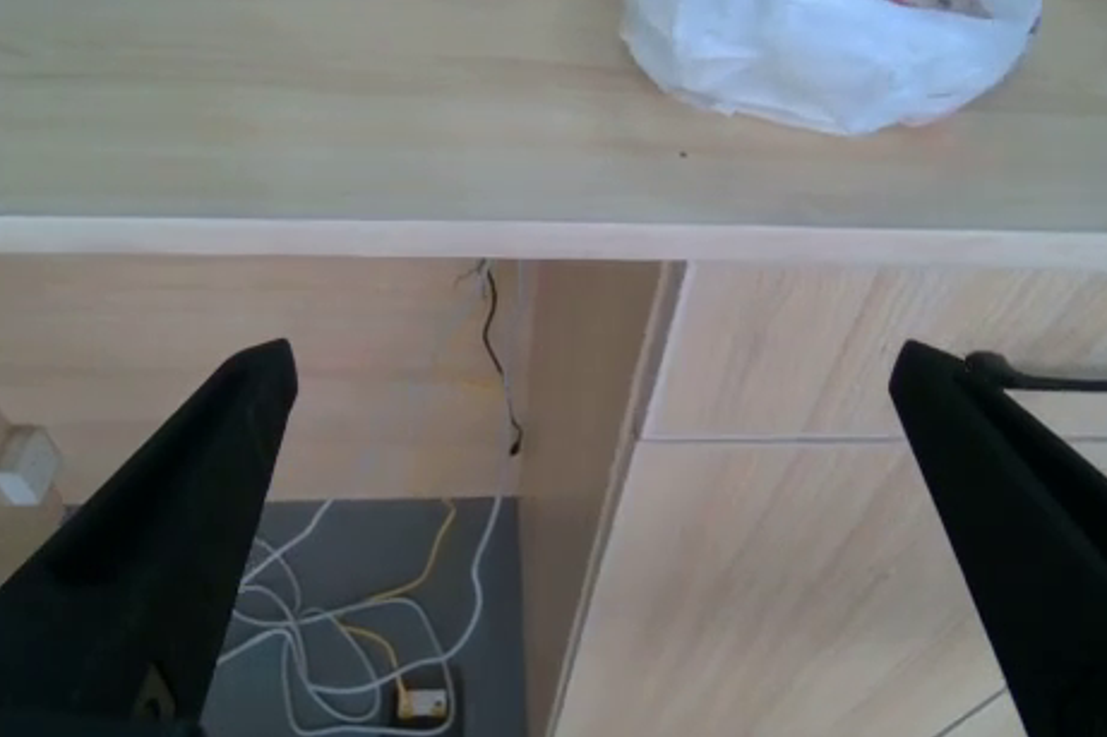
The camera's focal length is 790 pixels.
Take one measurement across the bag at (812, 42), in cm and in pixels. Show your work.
True span ≈ 17.7 cm
Opposite edges: (627, 42), (1028, 42)
Span in pixels = 1028 − 627 = 401 px
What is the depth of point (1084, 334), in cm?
38.7
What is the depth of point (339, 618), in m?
1.179
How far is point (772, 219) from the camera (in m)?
0.330
